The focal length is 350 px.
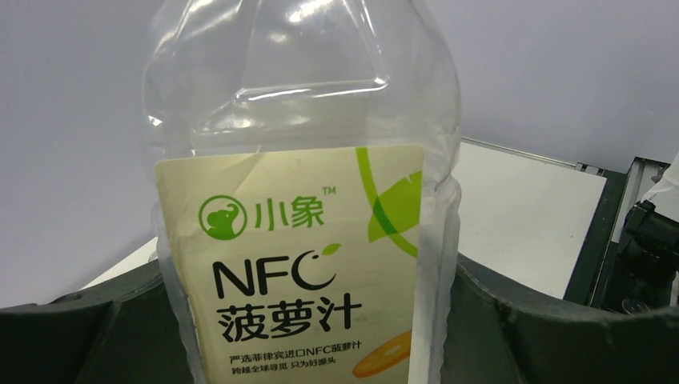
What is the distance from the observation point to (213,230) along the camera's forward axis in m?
0.066

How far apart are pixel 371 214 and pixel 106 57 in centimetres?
66.7

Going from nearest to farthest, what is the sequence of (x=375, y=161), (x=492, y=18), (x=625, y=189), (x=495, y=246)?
1. (x=375, y=161)
2. (x=495, y=246)
3. (x=625, y=189)
4. (x=492, y=18)

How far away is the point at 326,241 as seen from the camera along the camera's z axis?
0.070m

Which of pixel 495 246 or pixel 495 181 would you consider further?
pixel 495 181

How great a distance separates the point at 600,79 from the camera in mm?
661

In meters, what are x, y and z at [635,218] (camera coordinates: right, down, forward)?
(0.387, 0.028, 0.444)

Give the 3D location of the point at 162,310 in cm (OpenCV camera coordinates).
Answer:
(-4.5, 2.9, 8.8)

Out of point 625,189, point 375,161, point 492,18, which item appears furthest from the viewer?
point 492,18

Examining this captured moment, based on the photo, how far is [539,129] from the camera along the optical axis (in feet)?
2.578

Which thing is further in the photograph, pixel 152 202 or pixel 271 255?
pixel 152 202

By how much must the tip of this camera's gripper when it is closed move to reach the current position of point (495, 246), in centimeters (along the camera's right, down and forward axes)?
(27.7, 7.0, 44.5)

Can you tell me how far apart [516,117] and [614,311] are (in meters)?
0.477

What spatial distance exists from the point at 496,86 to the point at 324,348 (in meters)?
0.855

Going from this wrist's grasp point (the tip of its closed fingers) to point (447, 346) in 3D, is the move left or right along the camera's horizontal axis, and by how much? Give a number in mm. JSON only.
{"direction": "right", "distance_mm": 40}

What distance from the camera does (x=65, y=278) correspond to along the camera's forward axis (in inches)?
24.81

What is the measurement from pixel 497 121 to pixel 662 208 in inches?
18.49

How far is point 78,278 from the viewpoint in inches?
25.47

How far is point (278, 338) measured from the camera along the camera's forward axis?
76mm

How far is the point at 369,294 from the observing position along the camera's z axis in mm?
76

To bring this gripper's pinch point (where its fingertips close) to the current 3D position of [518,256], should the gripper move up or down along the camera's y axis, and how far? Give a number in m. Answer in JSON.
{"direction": "down", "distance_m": 0.083}

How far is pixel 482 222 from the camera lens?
2.108 feet

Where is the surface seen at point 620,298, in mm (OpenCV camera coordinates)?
(402, 146, 487)

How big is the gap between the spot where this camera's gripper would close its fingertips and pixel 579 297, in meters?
0.527

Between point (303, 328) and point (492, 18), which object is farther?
point (492, 18)

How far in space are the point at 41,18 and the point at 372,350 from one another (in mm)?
657

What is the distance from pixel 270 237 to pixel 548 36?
2.663 ft
